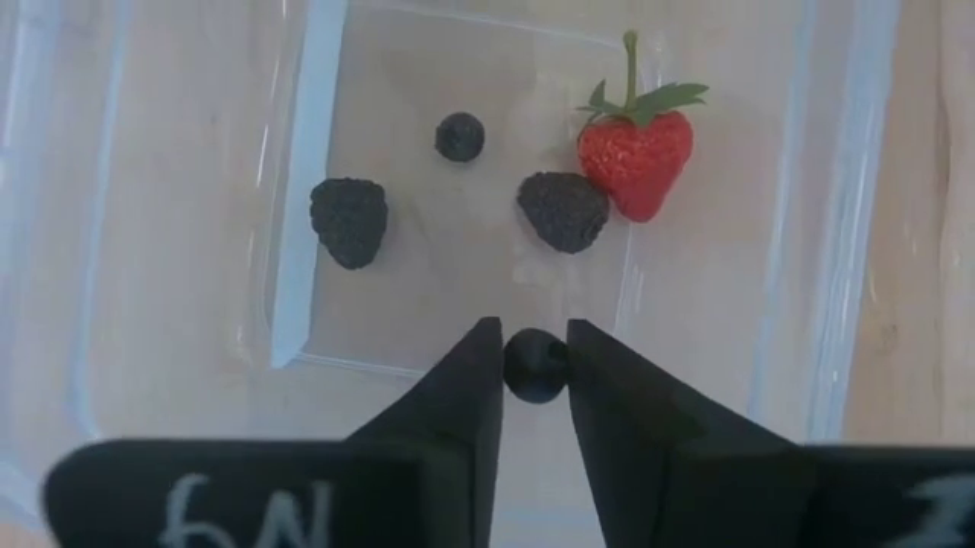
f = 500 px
### Which of the two, the small dark stemmed fruit seen at [462, 128] or the dark berry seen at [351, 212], is longer in real life?
A: the small dark stemmed fruit
B: the dark berry
B

### To get the tupperware over to the dark berry, would it have to go right or left in the image?
A: left
B: right
B

### To drag the tupperware across to the small dark stemmed fruit seen at [462, 128], does it go up or down in the image?
A: up
B: down
A

### In this photo, with respect to the small dark stemmed fruit seen at [462, 128], does the tupperware appear left or right?
A: right
B: left
B

### Looking at the frame, which way is the dark berry from the tupperware, up or down?
A: up
B: down
A

